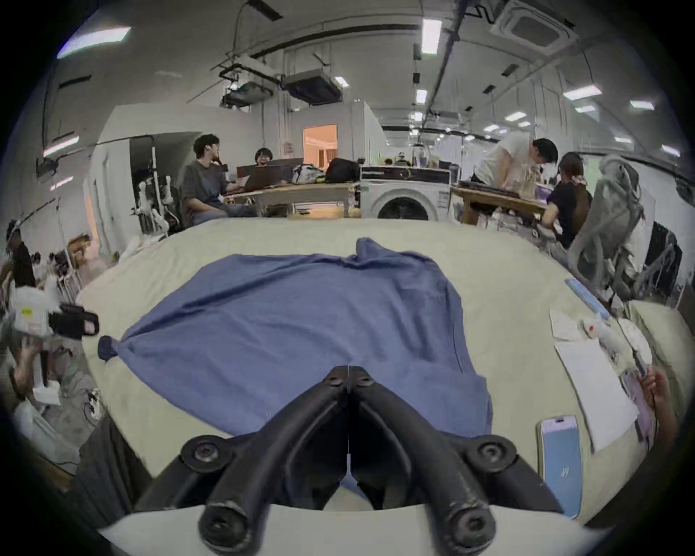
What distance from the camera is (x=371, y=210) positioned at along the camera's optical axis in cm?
133.0

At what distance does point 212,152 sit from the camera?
1312 millimetres

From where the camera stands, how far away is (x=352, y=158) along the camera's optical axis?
542.6cm

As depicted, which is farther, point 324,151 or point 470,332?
point 324,151

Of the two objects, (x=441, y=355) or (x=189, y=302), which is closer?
(x=441, y=355)

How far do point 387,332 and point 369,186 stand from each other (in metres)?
1.170

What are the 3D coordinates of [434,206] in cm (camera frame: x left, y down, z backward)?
(-56.6, -46.2, -120.6)

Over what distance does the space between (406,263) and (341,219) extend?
2.268ft

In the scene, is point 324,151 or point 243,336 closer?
point 243,336

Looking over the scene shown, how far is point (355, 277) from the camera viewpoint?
17.28 inches

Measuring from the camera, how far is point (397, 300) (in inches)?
14.14

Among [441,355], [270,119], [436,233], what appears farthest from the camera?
[270,119]

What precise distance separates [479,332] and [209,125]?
608.3 centimetres

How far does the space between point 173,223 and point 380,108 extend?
25.076ft

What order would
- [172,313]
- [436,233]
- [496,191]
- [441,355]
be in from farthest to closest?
[496,191] > [436,233] > [172,313] > [441,355]

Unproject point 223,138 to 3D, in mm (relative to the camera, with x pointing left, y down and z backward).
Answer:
(3204, -3617, -3864)

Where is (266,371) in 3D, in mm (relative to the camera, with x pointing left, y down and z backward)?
(104, 119, -235)

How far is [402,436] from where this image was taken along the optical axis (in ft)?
0.197

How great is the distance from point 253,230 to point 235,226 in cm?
23.9

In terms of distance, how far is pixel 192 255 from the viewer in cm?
63.1

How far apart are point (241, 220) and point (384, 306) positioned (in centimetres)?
121.8

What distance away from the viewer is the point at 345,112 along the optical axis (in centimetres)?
475.8

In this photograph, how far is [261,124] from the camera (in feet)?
15.420
